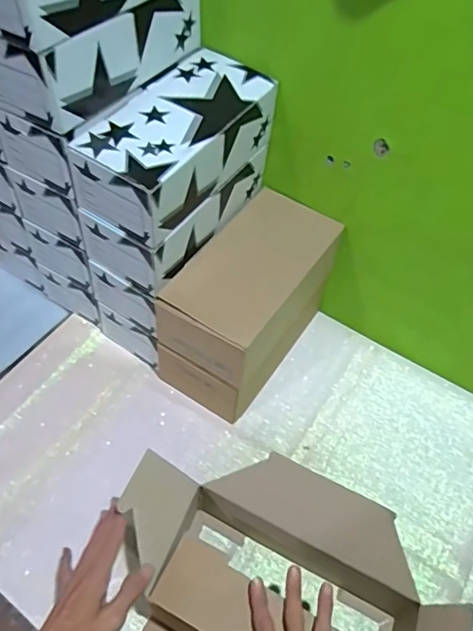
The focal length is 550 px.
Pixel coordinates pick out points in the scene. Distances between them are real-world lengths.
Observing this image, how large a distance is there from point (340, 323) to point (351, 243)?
164 mm

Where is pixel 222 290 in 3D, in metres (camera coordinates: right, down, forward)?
(-0.018, -0.033, 0.711)

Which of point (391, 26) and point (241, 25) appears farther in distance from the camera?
point (241, 25)

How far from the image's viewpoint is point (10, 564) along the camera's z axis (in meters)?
0.699

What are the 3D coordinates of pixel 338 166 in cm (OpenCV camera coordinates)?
(13.9, -20.6, 75.5)

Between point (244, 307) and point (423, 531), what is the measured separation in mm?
385

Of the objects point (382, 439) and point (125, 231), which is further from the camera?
point (382, 439)

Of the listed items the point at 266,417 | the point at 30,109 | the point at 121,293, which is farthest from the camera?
the point at 266,417

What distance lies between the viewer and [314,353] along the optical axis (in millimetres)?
915

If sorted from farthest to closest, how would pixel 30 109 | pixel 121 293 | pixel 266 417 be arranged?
pixel 266 417 → pixel 121 293 → pixel 30 109

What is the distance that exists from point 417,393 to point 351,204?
318 millimetres

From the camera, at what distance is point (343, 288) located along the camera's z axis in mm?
931

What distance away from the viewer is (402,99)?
650 mm

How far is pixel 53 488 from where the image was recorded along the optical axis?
75.1cm

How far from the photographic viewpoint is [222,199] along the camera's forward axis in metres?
0.752

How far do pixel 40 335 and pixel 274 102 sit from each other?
0.523 meters

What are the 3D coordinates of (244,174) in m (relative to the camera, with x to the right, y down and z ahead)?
(0.012, -0.200, 0.775)

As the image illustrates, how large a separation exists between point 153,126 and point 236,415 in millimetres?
427

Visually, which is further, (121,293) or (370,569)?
(121,293)

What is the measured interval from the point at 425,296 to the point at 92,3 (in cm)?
61.0

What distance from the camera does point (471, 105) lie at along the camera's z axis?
614 mm

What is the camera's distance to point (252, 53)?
0.707 metres

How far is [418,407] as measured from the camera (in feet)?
2.839
